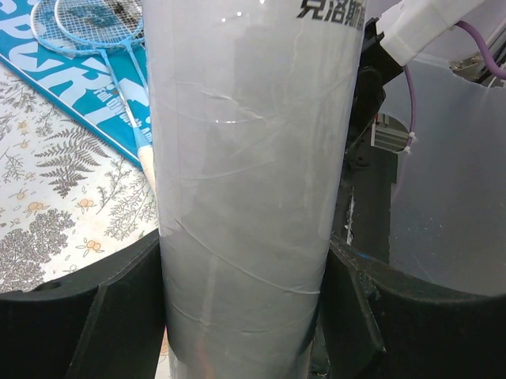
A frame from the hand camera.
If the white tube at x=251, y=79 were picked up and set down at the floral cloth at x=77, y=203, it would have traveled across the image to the left.
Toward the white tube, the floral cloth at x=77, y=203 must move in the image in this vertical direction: up.
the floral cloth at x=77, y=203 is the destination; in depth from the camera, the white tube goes farther
